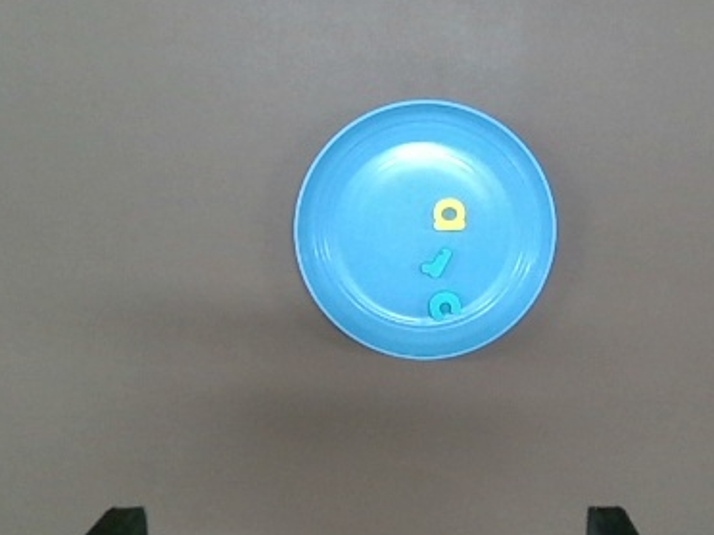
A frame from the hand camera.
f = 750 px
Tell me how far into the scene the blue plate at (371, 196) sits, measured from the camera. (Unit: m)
0.573 m.
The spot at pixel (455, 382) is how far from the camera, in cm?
60.2 cm.
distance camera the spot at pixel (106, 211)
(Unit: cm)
59.1 cm.
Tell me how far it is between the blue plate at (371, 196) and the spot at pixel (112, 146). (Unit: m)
0.202 m.
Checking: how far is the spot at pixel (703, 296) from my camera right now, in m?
0.584 m.
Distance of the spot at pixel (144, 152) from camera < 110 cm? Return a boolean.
True
